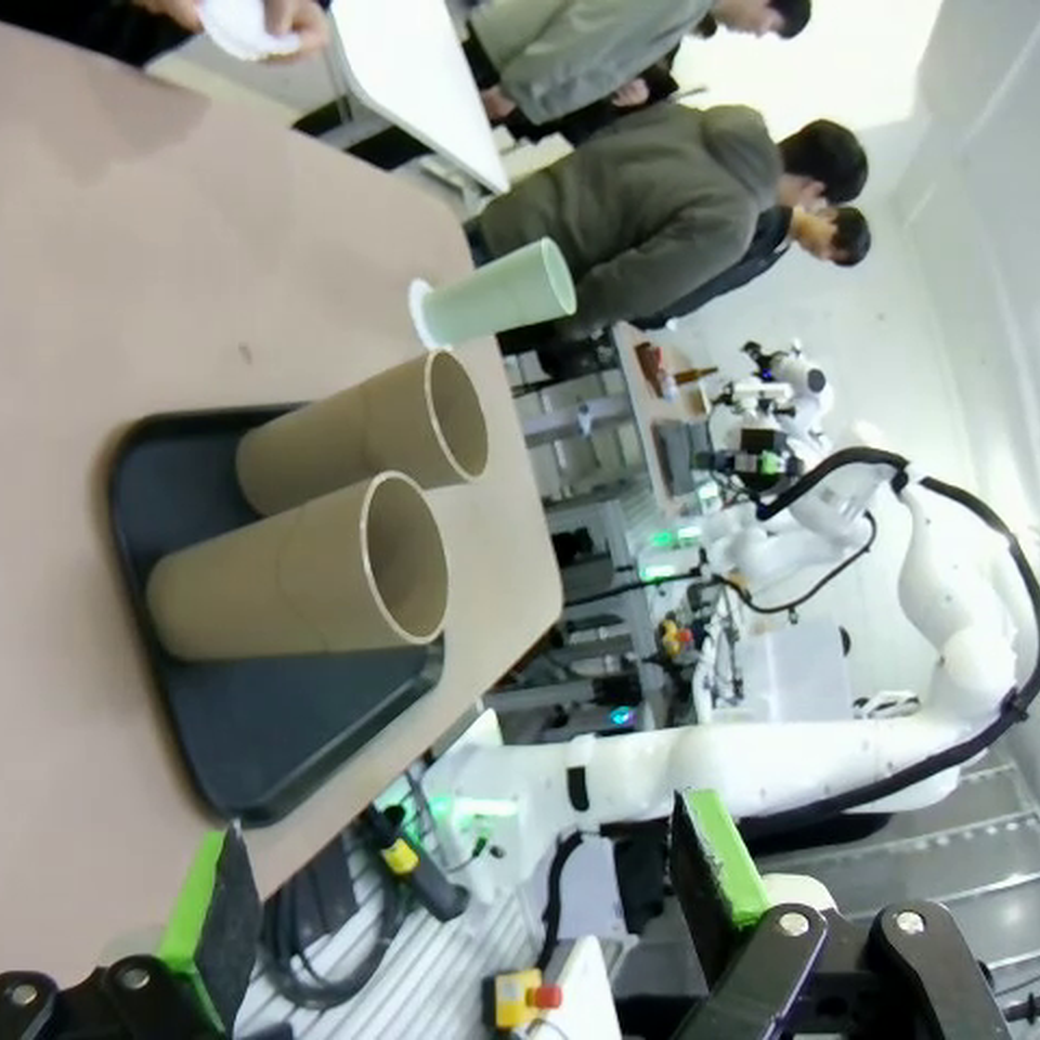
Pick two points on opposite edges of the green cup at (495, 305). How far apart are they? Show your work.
True size ≈ 6.6 cm
Opposite edges: (482, 267), (503, 329)
Size in pixels = √((503 − 482)² + (329 − 267)²) = 65 px
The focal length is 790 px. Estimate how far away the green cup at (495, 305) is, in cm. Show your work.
Depth = focal length × true size ÷ size in pixels = 790 × 6.6 ÷ 65 = 80.2 cm
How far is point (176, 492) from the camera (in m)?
0.446
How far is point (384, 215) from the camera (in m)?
0.796
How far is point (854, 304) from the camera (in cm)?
412.3
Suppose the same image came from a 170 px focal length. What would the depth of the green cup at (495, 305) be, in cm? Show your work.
Depth = focal length × true size ÷ size in pixels = 170 × 6.6 ÷ 65 = 17.3 cm
